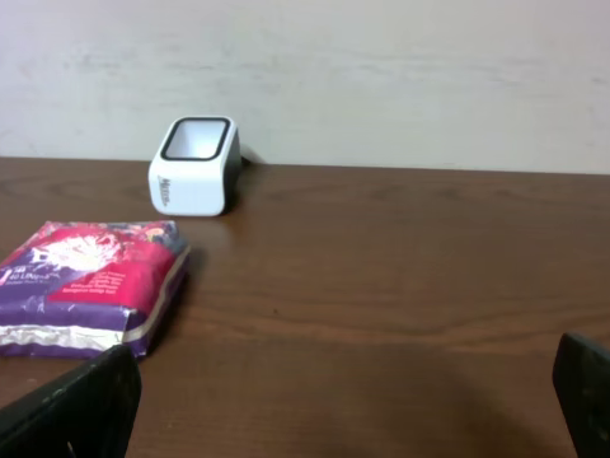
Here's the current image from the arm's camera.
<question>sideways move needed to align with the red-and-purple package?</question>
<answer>left: 18.6 centimeters</answer>
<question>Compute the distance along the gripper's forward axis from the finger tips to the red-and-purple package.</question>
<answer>about 16.4 centimeters</answer>
